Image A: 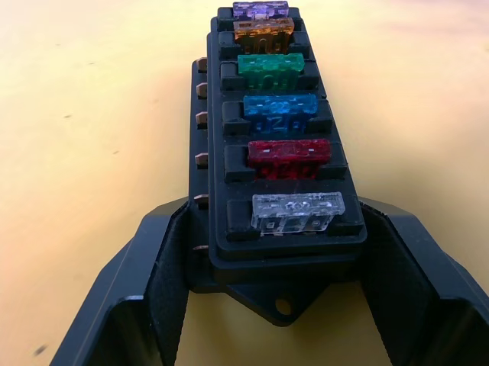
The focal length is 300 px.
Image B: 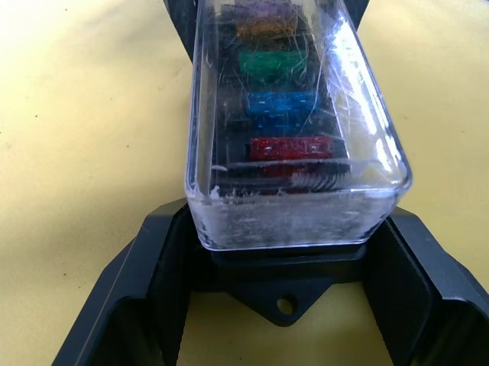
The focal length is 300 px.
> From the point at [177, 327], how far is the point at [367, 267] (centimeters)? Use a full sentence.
A straight line from the point at [177, 327] to the point at [367, 267] would be 5.0 centimetres long.
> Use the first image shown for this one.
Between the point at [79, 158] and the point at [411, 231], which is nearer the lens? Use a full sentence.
Depth-wise, of the point at [411, 231] and the point at [79, 158], the nearer is the point at [411, 231].
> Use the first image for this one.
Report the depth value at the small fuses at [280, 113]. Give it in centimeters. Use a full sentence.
The range from the camera to the small fuses at [280, 113] is 9.0 centimetres.
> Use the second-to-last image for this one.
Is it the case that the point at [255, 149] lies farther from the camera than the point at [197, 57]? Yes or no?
No
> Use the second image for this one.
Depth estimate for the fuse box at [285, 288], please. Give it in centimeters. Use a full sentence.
Measured from the camera, the fuse box at [285, 288] is 7.9 centimetres away.
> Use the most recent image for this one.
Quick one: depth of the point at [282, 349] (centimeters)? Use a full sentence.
The point at [282, 349] has a depth from the camera of 7.9 centimetres.
